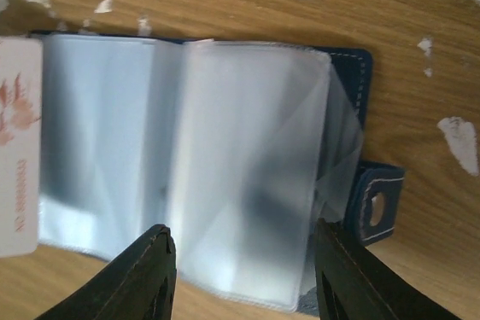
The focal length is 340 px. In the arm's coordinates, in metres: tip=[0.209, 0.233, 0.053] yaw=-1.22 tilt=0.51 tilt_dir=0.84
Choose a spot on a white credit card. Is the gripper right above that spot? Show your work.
White credit card: pixel (5, 65)
Going straight down, the gripper lands at: (262, 219)
Gap right in the image ≈ -0.102 m
Gap up in the image ≈ 0.059 m
Image right, in the arm's axes = (cos(yaw), sin(yaw)) = (cos(-1.22), sin(-1.22)) = (0.344, -0.939)
Image up, in the arm's axes = (-sin(yaw), cos(yaw)) = (0.939, 0.344)
Move = gap right × image right + gap up × image up = -0.102 × (0.344, -0.939) + 0.059 × (0.939, 0.344) = (0.020, 0.116) m
New position = tip + move = (0.209, 0.233) + (0.020, 0.116) = (0.229, 0.349) m
Length of the move = √(0.020² + 0.116²) = 0.118 m
Lined up (within 0.02 m)? 0.118 ≥ 0.02, so no
